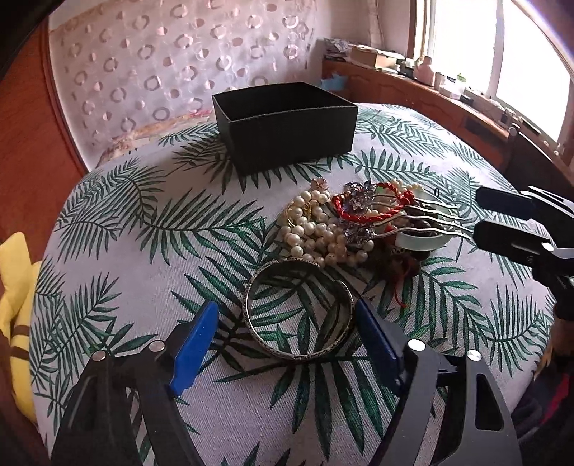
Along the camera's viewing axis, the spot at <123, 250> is 0.15 meters out.
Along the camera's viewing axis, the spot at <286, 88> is 0.24 meters out.
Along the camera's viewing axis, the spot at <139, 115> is 1.35 meters out.
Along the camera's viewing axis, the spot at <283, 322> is 0.12 meters out.
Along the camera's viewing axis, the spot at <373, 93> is 1.30 meters out.
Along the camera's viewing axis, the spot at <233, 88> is 1.57 meters out.
